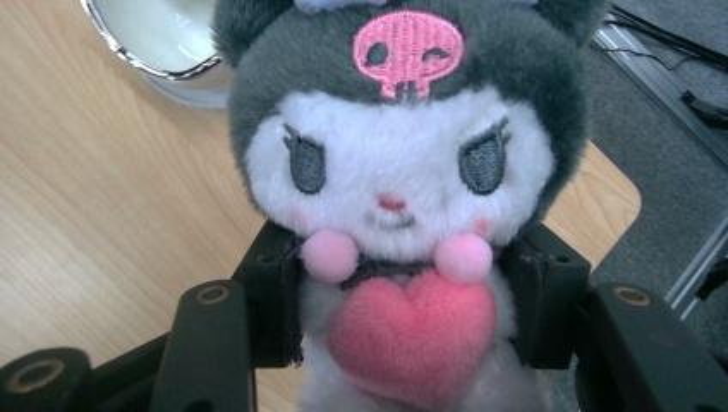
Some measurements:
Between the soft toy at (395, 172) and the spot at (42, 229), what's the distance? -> Approximately 35.5 centimeters
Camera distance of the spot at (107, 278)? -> Approximately 30.5 centimeters
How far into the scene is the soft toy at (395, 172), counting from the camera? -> Approximately 7.0 centimeters
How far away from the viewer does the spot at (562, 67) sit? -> Approximately 6.4 centimeters
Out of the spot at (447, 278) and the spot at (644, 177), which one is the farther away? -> The spot at (644, 177)
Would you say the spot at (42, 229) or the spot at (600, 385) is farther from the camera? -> The spot at (42, 229)
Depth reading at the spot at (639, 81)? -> Approximately 108.8 centimeters
